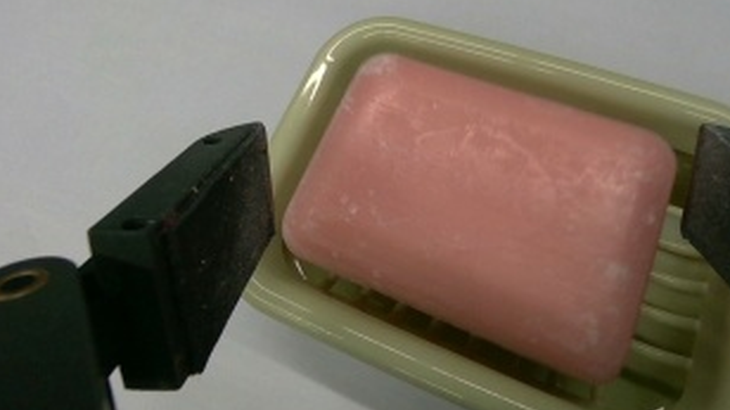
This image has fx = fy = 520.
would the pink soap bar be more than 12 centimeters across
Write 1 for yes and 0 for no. 0
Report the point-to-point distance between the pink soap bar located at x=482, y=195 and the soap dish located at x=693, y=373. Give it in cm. Roughly 5.7 centimeters.
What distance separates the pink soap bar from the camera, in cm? Roughly 10.9 centimeters.
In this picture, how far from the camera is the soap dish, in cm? Roughly 10.6 centimeters.
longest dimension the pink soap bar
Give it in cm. Roughly 7.5 centimeters.
